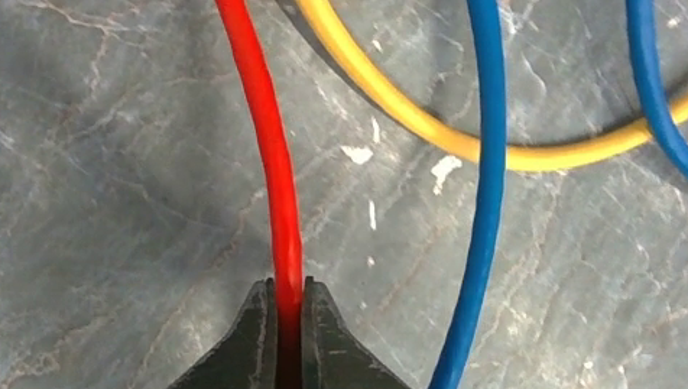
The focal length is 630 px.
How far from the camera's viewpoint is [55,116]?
13.3 centimetres

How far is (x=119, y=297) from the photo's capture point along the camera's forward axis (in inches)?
5.86

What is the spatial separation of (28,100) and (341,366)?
0.090 m

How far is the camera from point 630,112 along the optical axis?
182 millimetres

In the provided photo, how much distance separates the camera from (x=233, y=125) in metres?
0.146

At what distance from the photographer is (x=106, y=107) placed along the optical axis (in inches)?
5.34

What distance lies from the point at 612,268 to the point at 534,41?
0.077 metres

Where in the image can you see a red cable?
[256, 84]

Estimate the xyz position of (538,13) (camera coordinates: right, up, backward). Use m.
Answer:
(0.049, 0.046, -0.164)

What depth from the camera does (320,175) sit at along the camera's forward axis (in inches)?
6.18

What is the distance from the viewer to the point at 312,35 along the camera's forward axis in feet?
0.480

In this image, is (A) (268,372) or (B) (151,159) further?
(B) (151,159)

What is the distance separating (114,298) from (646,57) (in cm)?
15.2

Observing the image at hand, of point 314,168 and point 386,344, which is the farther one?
point 386,344

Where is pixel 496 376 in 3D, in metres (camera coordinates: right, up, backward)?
(0.047, -0.057, -0.196)

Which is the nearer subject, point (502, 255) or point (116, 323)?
point (116, 323)

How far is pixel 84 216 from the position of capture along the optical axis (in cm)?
14.1

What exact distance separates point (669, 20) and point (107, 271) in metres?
0.162
